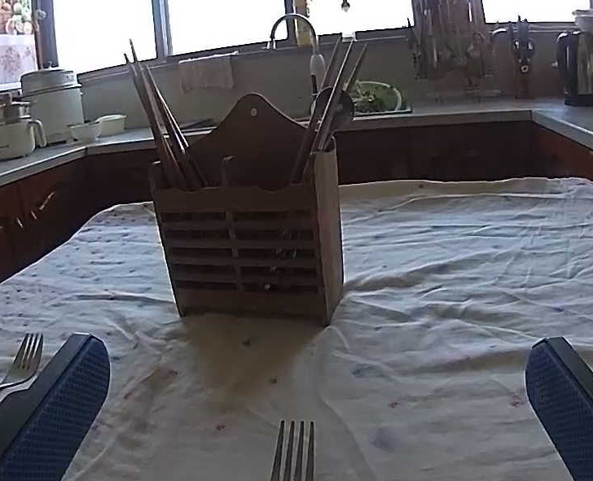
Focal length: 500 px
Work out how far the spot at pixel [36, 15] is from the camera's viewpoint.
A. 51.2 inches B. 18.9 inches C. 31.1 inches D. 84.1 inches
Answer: D. 84.1 inches
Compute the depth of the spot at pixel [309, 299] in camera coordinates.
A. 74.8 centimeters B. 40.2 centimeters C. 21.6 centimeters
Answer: B. 40.2 centimeters
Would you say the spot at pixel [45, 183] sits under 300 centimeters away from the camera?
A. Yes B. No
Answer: A. Yes
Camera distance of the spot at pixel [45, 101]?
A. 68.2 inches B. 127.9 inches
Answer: A. 68.2 inches
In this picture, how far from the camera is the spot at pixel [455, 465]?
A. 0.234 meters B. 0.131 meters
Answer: A. 0.234 meters
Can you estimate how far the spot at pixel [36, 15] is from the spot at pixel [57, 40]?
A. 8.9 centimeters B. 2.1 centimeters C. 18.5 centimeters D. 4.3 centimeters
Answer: C. 18.5 centimeters
